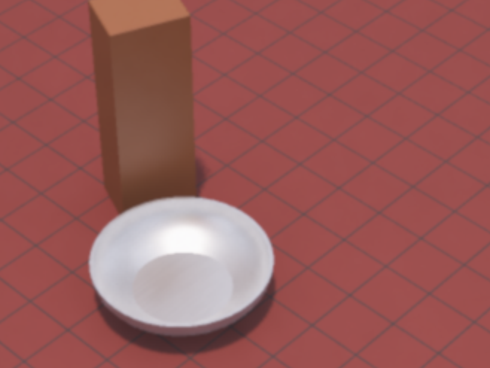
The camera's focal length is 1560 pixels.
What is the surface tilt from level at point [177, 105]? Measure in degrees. 90
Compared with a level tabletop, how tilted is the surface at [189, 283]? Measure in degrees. 0
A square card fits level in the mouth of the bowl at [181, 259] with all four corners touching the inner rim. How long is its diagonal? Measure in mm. 112
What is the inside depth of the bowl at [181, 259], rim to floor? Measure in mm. 25
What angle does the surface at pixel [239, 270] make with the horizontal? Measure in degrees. 26
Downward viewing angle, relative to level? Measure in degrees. 42
